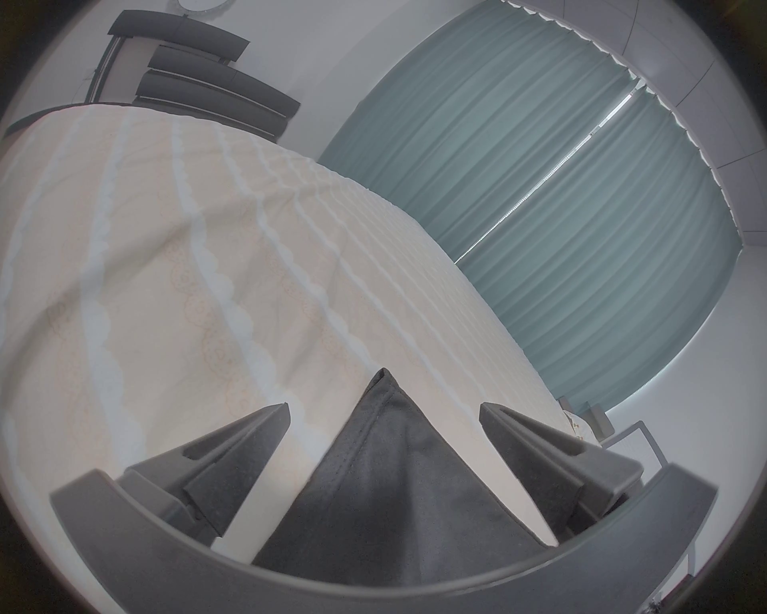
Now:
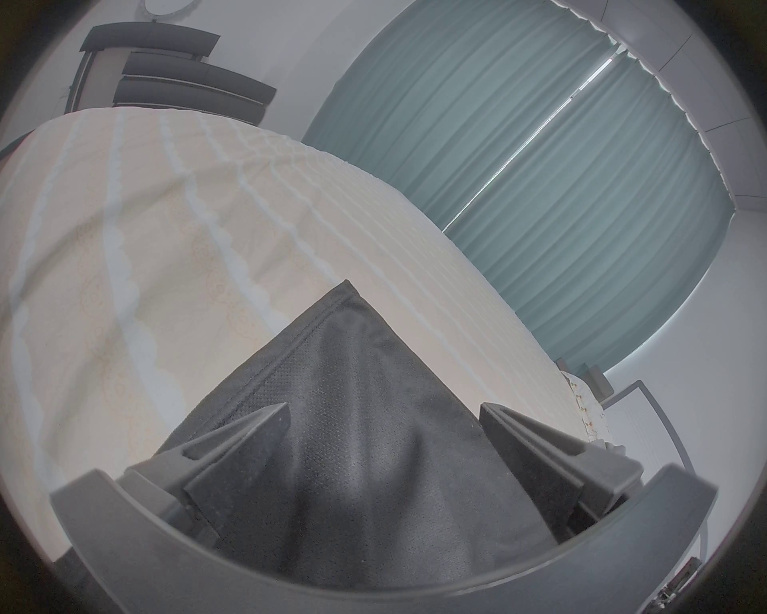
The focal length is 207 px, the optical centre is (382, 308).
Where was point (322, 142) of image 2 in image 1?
[339, 162]
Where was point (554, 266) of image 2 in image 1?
[564, 304]
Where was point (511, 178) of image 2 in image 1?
[528, 214]
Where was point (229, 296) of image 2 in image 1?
hidden
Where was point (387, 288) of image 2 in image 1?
[420, 364]
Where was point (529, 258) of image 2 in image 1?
[540, 295]
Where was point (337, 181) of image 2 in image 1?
[362, 216]
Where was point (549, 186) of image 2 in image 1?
[565, 224]
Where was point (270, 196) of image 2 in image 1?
[294, 244]
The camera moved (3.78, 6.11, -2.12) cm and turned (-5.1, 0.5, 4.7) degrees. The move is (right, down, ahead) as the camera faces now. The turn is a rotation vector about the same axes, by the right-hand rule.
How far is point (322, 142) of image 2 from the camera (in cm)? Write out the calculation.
In image 1: (339, 162)
Lens distortion: too large to triangulate
Depth ~ 152.8 cm
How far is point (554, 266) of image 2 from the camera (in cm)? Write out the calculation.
In image 1: (564, 304)
Lens distortion: too large to triangulate
Depth ~ 110.5 cm
